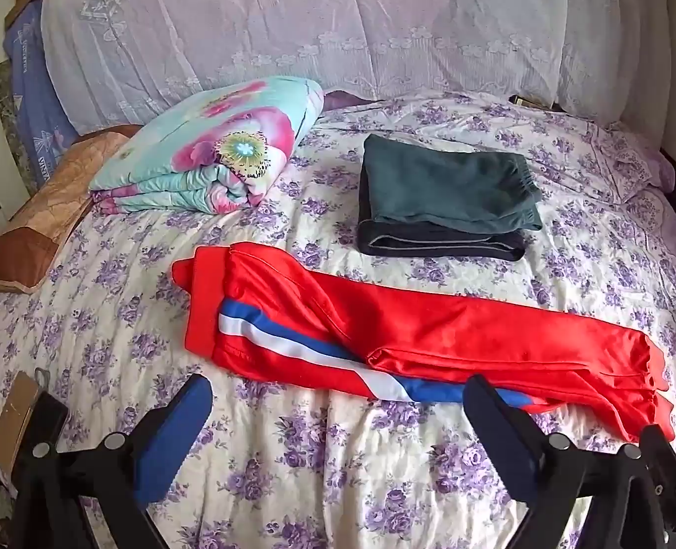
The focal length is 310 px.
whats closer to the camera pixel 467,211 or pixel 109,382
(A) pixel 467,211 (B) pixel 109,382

(B)

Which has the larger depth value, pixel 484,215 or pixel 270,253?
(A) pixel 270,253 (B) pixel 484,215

(B)

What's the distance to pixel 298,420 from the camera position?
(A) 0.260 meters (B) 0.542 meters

(A)

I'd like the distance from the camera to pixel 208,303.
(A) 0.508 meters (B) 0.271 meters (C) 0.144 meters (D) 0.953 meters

(B)

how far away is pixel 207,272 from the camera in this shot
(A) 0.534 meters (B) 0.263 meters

(B)

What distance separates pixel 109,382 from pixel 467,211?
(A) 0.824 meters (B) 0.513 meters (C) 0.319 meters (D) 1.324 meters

(B)

